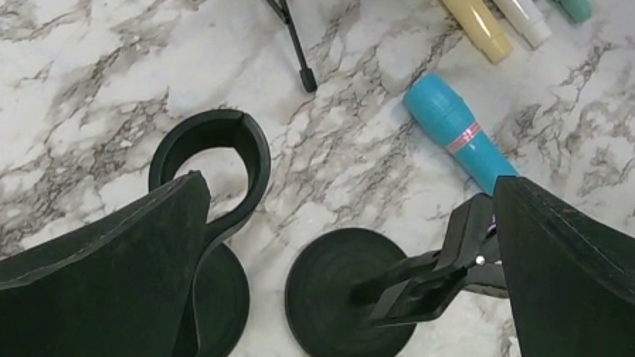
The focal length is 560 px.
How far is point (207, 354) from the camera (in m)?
0.391
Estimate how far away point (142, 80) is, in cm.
45.8
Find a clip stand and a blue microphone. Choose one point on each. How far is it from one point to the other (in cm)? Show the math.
Clip stand: at (360, 298), depth ≈ 42.6 cm
Blue microphone: at (438, 108), depth ≈ 48.9 cm
Offset across the image ≈ 16.2 cm
Depth offset = 48.9 - 42.6 = 6.3 cm
Straight-line distance = sqrt(offset across the image^2 + depth offset^2) = sqrt(16.2^2 + 6.3^2) = 17.4 cm
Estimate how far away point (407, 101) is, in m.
0.505
